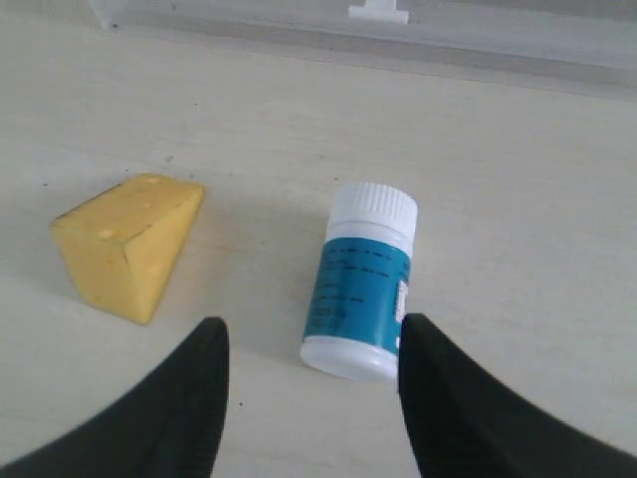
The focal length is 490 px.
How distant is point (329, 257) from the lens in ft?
0.606

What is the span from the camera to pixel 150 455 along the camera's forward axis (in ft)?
0.218

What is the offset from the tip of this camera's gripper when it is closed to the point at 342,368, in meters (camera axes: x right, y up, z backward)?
(0.010, -0.023, -0.058)

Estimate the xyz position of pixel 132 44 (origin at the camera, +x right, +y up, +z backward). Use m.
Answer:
(-0.112, 0.106, -0.302)

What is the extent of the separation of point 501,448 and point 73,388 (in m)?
0.195

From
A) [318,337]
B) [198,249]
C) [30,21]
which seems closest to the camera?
[318,337]

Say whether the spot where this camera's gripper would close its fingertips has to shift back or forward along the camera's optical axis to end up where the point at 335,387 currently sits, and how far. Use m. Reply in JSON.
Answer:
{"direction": "forward", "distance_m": 0.079}

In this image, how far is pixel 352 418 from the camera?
19.3cm

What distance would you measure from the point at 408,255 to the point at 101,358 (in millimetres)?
138

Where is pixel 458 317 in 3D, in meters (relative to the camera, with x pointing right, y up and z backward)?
(0.060, -0.042, -0.209)

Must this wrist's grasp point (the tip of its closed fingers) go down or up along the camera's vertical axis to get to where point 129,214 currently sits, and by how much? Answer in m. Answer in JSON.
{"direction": "up", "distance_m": 0.033}

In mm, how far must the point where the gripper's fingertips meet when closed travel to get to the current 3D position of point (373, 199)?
81

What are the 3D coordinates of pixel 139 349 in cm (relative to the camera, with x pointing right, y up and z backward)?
(-7.6, -5.7, -21.3)

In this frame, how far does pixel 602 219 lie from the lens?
224 mm

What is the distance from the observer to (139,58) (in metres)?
0.296

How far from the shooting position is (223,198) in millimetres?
245

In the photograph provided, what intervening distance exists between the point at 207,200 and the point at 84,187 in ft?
0.219

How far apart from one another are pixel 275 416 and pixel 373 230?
0.084m

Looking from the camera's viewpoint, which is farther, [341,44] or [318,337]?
[341,44]

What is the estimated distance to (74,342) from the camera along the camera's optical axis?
8.55 inches

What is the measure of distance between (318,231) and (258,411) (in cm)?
8.3

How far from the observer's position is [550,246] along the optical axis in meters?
0.220

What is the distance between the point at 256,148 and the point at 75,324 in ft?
0.390

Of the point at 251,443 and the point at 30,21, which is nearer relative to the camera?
the point at 251,443

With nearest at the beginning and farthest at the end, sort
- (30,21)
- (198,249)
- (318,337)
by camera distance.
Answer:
(318,337), (198,249), (30,21)

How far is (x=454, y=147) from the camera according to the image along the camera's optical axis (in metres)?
0.248
